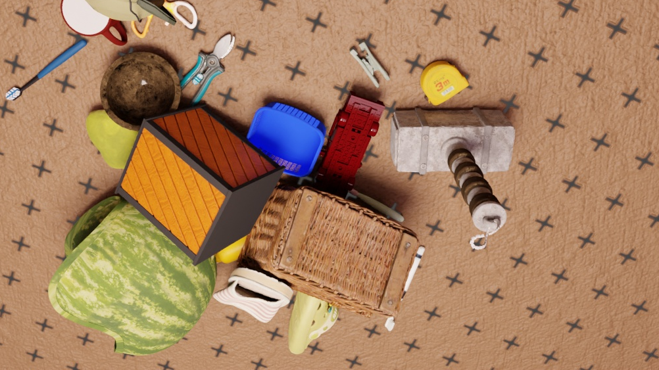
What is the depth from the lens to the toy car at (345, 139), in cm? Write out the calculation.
Opposite edges: (365, 98), (329, 192)
Actual size across the view: about 16.1 cm
Size in the image = sqrt((365 - 329)^2 + (192 - 98)^2) = 101 px
Focal length: about 600 px
Distance = focal length * actual size / size in the image = 600 * 16.1 / 101 = 95.6 cm
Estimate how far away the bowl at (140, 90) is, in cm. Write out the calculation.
Opposite edges: (100, 89), (181, 90)
Actual size across the view: about 12.6 cm
Size in the image = sqrt((181 - 100)^2 + (90 - 89)^2) = 81 px
Distance = focal length * actual size / size in the image = 600 * 12.6 / 81 = 93.3 cm
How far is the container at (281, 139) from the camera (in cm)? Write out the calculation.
Opposite edges: (251, 122), (320, 153)
Actual size across the view: about 11.9 cm
Size in the image = sqrt((320 - 251)^2 + (153 - 122)^2) = 76 px
Distance = focal length * actual size / size in the image = 600 * 11.9 / 76 = 93.9 cm
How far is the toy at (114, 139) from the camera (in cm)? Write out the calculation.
Opposite edges: (86, 119), (131, 149)
Actual size across the view: about 8.9 cm
Size in the image = sqrt((131 - 86)^2 + (149 - 119)^2) = 54 px
Distance = focal length * actual size / size in the image = 600 * 8.9 / 54 = 98.9 cm
